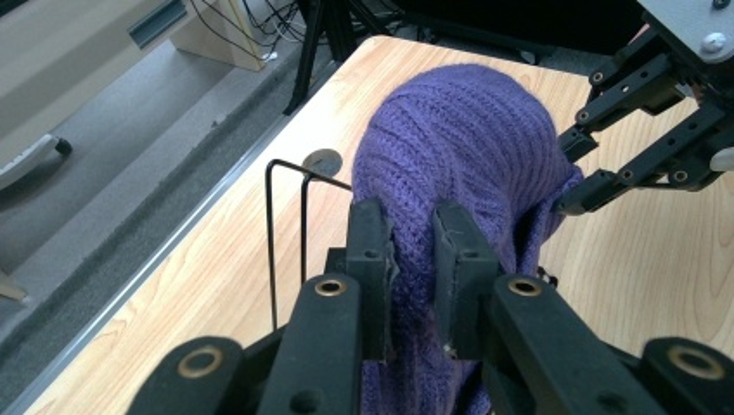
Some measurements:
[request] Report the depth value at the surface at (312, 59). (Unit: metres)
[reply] 1.310
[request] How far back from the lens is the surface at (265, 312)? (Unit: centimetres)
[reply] 34.8
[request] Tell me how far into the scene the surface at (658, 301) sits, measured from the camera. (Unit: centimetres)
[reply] 29.7
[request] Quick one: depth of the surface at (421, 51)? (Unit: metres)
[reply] 0.522
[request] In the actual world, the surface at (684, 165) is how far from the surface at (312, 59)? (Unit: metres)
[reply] 1.283
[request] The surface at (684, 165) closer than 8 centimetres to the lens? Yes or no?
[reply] No
